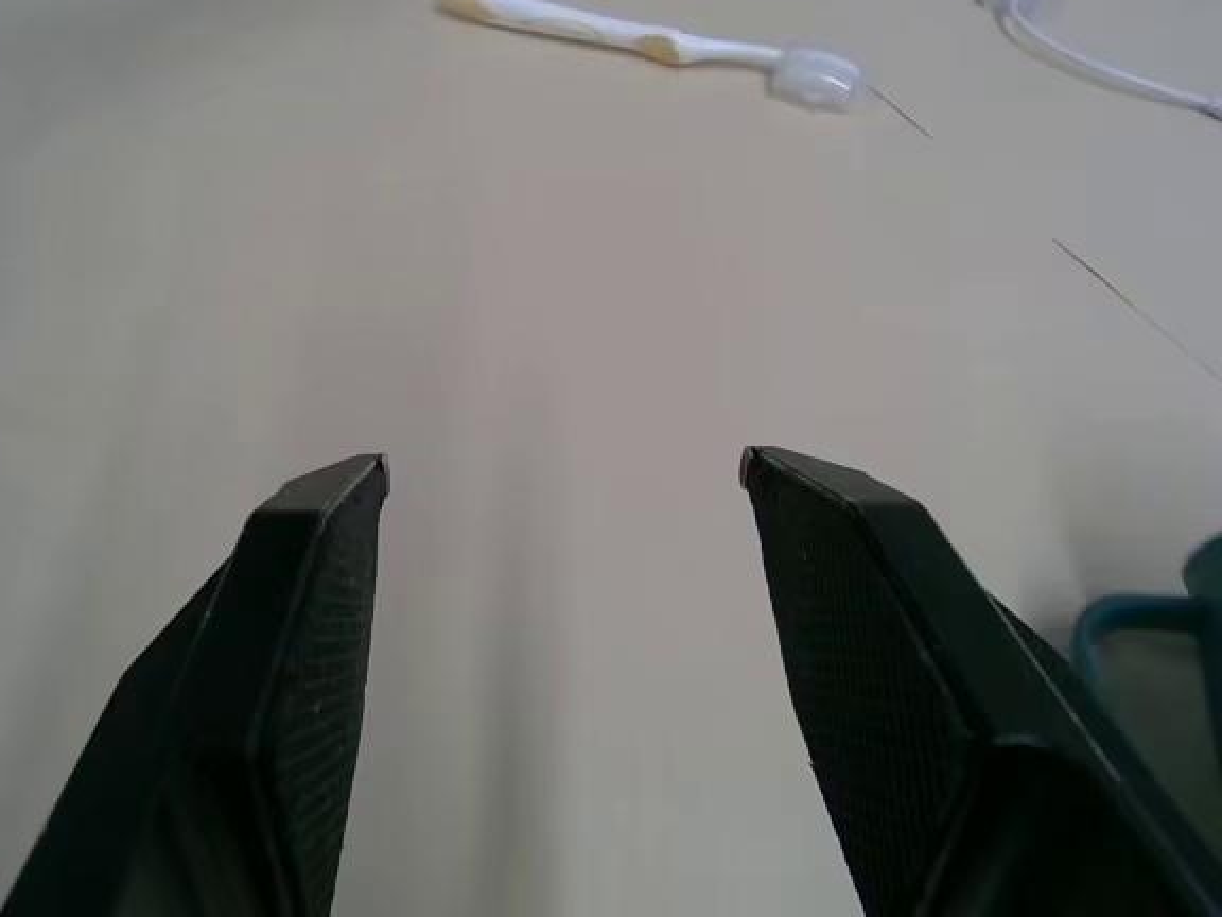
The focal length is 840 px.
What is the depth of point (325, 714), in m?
0.070
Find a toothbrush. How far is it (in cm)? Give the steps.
Location: (809, 77)
Opposite edges: (439, 5), (864, 88)
Size in pixels = √((864 - 439)² + (88 - 5)²) = 433 px
True size ≈ 19.1 cm
Depth = focal length · true size / size in pixels = 840 · 19.1 / 433 = 37.1 cm
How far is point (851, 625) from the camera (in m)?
0.072
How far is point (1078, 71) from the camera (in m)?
0.362
